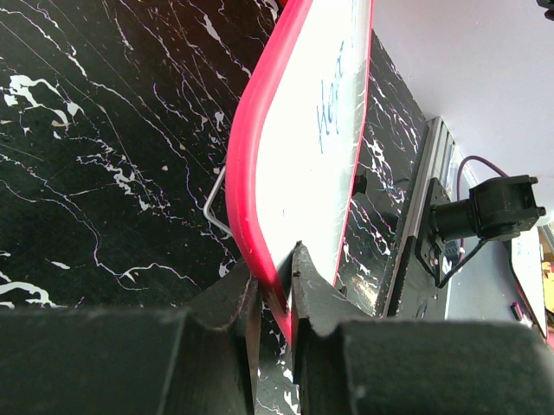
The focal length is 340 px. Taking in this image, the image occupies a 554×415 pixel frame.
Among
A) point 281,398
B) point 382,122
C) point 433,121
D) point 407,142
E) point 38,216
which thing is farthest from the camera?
point 433,121

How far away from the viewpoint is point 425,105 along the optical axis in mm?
749

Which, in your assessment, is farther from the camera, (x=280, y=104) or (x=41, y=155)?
(x=41, y=155)

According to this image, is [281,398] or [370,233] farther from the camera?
[370,233]

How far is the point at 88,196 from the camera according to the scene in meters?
0.226

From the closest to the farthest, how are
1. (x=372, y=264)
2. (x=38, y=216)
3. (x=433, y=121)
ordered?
(x=38, y=216) < (x=372, y=264) < (x=433, y=121)

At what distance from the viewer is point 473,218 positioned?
513mm

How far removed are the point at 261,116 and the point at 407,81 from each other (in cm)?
75.4

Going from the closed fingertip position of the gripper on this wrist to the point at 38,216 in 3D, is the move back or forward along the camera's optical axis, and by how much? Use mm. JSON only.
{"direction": "forward", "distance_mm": 55}

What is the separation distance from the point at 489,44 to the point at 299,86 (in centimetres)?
69.7

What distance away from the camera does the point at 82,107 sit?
238 millimetres

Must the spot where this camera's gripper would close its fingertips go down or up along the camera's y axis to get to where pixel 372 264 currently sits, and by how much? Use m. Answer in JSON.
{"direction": "down", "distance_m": 0.051}

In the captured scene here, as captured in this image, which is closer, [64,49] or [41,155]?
[41,155]

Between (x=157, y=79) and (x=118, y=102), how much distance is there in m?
0.045

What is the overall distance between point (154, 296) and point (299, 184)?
15.6cm

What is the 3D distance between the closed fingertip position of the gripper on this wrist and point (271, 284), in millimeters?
41

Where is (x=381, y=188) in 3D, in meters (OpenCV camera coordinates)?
(0.153, -0.032, 0.500)

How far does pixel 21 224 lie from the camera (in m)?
0.197

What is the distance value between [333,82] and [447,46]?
2.037ft

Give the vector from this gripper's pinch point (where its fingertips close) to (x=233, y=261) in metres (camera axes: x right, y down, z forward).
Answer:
(-0.037, 0.025, 0.142)

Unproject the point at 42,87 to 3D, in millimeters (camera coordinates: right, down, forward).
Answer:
(-157, -82, 223)

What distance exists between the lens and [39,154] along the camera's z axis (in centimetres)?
21.2

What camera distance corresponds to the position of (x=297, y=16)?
9.4 cm

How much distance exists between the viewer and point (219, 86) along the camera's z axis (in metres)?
0.332

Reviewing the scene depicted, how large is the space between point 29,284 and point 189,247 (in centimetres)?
10.5

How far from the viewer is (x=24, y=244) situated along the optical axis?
0.642ft

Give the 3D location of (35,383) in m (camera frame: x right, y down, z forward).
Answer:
(-0.021, 0.015, 0.030)
